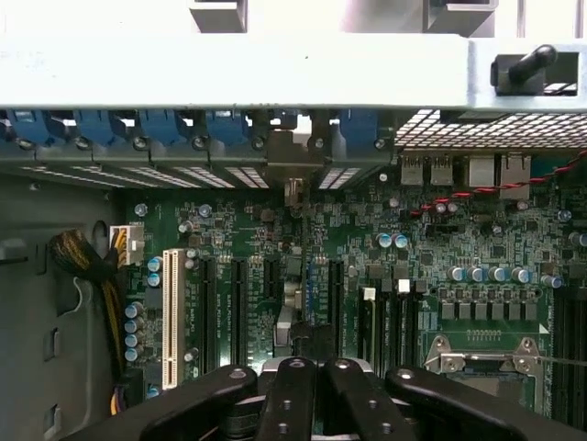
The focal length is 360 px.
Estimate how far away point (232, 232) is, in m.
0.235
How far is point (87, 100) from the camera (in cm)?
8.3
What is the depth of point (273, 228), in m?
0.234
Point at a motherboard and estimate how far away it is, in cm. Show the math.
Pixel: (447, 288)
Edges: (128, 275), (565, 296)
Apparent size = √((565 − 128)² + (296 − 275)²) = 438 px
Actual size ≈ 28.2 cm
Depth = focal length × actual size ÷ apparent size = 360 × 28.2 ÷ 438 = 23.2 cm
